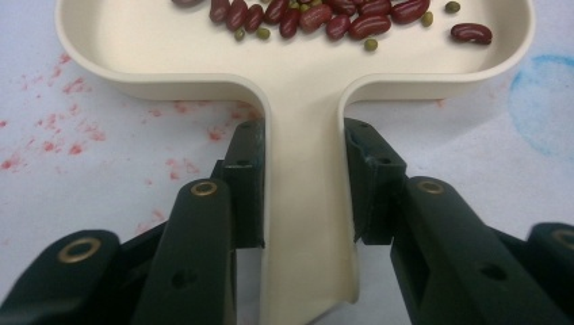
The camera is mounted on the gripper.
distance from the dustpan seen at (305, 102) to the spot at (26, 79) is roughly 4.6in
From the lens, the spot at (493, 22) is about 4.5in away.
Of the dustpan seen at (305, 102) and the spot at (478, 88), the one nearer the lens is the dustpan seen at (305, 102).
